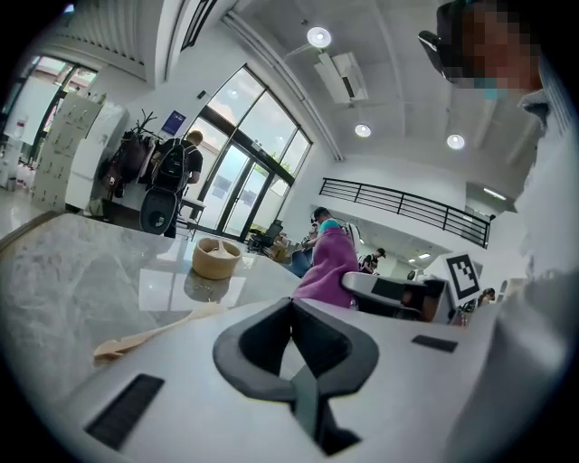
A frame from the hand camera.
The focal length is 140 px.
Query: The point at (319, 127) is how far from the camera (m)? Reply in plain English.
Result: The point at (319, 127) is at a depth of 4.08 metres.
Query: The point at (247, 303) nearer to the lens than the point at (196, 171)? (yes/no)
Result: Yes
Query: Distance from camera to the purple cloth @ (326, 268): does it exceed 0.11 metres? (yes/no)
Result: Yes
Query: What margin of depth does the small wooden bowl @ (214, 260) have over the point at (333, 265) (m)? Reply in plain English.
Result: The distance from the camera to the small wooden bowl @ (214, 260) exceeds that to the point at (333, 265) by 0.21 metres.
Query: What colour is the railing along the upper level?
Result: The railing is black.
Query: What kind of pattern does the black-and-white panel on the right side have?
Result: Blocky black-and-white squares
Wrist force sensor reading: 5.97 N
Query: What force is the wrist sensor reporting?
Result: The wrist sensor is reporting 5.97 N.
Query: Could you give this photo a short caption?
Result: A gripper's wide-angle view across a shiny tabletop in a bright, high-ceilinged room with people working.
